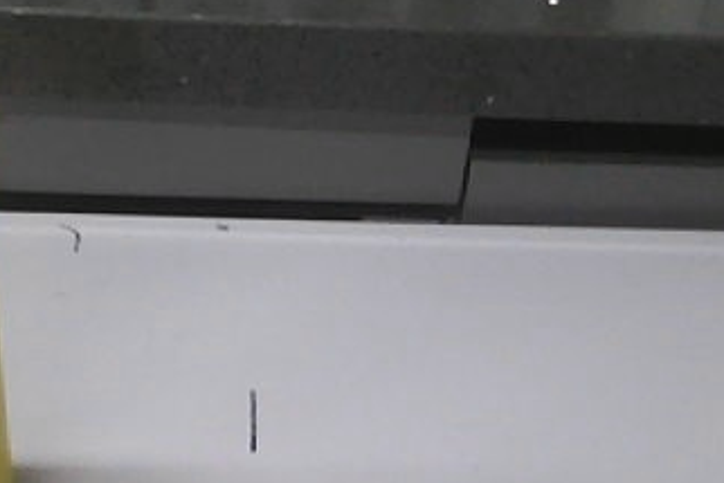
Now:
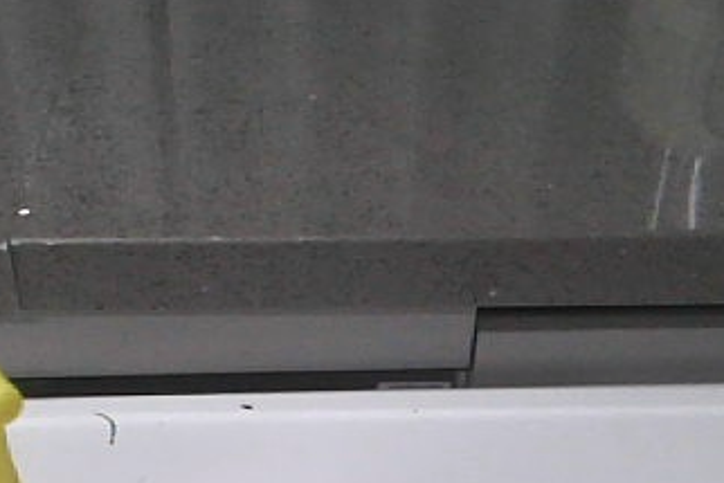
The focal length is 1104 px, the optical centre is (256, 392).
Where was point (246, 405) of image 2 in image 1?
[222, 226]
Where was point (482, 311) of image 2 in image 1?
[477, 128]
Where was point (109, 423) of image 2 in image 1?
[74, 234]
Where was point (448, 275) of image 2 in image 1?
[444, 76]
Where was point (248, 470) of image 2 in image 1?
[221, 276]
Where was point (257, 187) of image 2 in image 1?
out of view
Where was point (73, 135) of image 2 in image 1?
out of view
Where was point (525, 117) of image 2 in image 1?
out of view
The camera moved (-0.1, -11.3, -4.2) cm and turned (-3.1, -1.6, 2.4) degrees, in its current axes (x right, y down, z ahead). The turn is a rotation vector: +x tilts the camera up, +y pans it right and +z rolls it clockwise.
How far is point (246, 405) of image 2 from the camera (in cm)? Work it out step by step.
Match in image 1: (222, 226)
Lens distortion: small
With the camera's turn undone = (222, 226) rotated by (3.1, 1.6, -2.4) degrees = (244, 165)
Parallax in y = 165 - 405 = -240 px
Pixels from centre = 165 - 392 = -227 px
Depth = (focal length × move down - pixels from centre × move ahead) / parallax = (1104 × (-11.3) - (-227) × (-4.2)) / (-240) = (-12475.2 - 953.4) / (-240) = -13428.6 / (-240) = 56.0 cm
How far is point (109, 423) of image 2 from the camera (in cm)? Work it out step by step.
Match in image 1: (74, 234)
Lens distortion: small
With the camera's turn undone = (74, 234) rotated by (3.1, 1.6, -2.4) degrees = (96, 181)
Parallax in y = 181 - 423 = -242 px
Pixels from centre = 181 - 392 = -211 px
Depth = (focal length × move down - pixels from centre × move ahead) / parallax = (1104 × (-11.3) - (-211) × (-4.2)) / (-242) = (-12475.2 - 886.2) / (-242) = -13361.4 / (-242) = 55.2 cm
